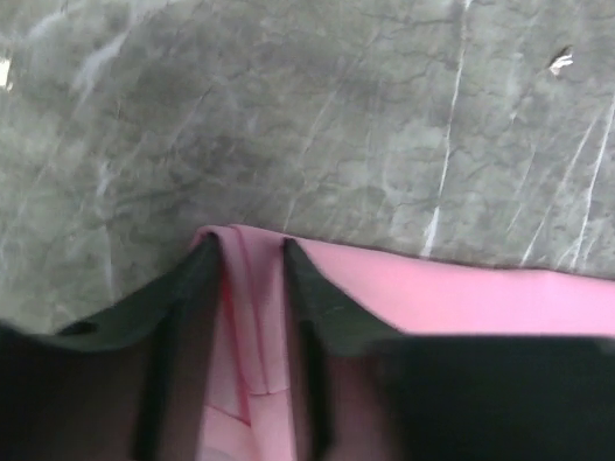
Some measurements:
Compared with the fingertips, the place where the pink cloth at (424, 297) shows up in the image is lower.
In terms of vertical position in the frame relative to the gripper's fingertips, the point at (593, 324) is further down.
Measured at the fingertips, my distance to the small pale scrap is 16.3 cm.
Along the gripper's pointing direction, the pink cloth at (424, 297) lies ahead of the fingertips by 1.0 cm.
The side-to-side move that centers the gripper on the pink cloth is 7.3 cm to the right.
